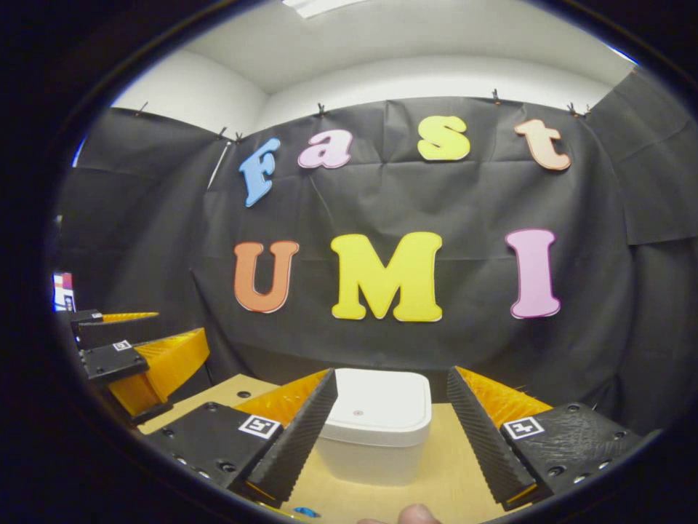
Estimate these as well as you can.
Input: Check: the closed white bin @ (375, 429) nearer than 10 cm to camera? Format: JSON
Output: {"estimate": false}
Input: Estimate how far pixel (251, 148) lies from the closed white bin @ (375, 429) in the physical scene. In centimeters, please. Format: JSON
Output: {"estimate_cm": 134.2}
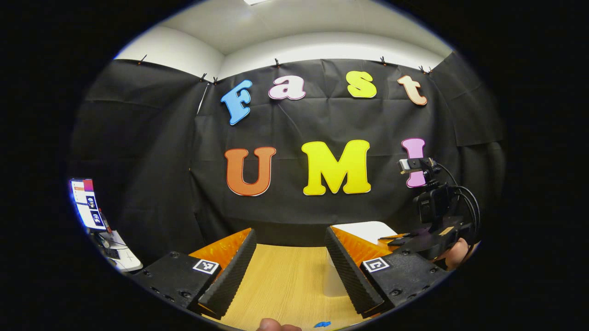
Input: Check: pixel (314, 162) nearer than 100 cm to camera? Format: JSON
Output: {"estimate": true}
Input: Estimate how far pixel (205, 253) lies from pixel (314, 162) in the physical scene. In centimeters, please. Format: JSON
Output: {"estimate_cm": 62.8}
